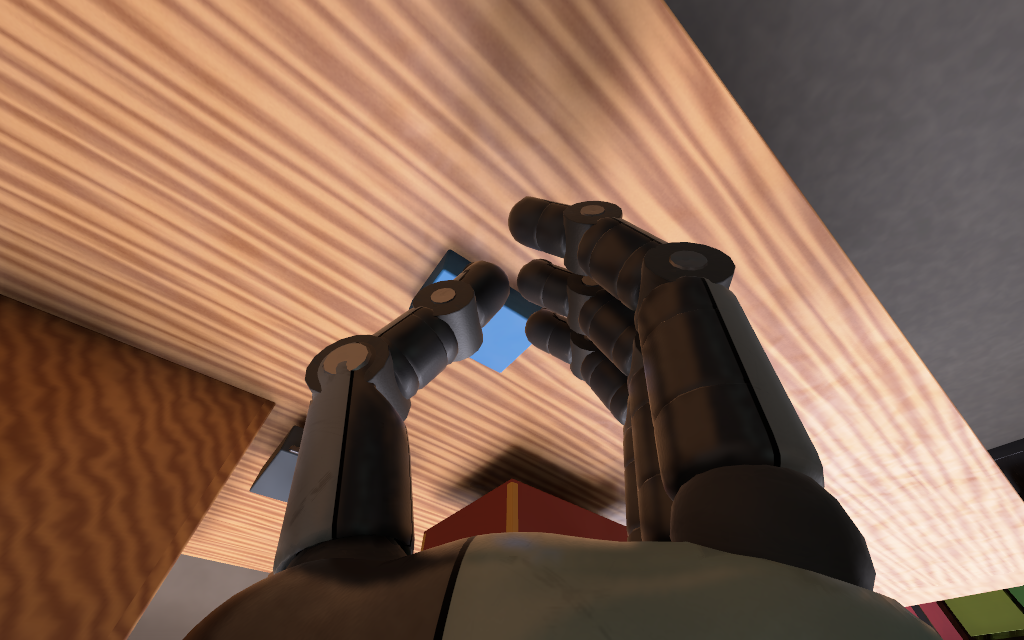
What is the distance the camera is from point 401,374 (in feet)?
0.32

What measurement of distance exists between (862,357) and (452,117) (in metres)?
0.40

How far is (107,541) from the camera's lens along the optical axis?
0.25 metres

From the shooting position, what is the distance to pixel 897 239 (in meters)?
1.10

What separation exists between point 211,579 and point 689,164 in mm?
3558

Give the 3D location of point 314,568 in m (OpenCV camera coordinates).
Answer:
(-0.024, 0.031, 0.045)

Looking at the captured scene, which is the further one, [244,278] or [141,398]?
[141,398]

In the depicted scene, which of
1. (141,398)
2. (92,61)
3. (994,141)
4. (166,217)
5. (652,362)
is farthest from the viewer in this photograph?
(994,141)

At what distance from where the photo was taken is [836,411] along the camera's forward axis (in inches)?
14.96

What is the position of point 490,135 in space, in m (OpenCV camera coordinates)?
(-0.013, -0.110, 0.217)

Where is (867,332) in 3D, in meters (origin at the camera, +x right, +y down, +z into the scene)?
(0.305, 0.011, 0.312)

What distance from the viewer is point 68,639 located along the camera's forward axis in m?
0.22

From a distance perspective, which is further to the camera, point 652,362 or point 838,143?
point 838,143

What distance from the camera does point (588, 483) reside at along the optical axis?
0.48m

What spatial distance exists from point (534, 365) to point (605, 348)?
0.24 metres

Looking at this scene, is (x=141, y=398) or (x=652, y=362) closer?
(x=652, y=362)

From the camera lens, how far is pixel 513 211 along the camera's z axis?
0.372 feet

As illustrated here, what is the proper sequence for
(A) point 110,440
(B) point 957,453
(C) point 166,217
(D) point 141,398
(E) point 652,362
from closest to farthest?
(E) point 652,362, (C) point 166,217, (A) point 110,440, (D) point 141,398, (B) point 957,453

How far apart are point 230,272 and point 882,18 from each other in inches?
50.47

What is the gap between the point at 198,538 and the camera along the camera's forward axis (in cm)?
60.5

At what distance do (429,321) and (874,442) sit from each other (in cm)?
55.5

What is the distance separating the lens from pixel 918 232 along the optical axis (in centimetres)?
108.6

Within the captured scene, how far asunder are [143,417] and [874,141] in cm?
148.7
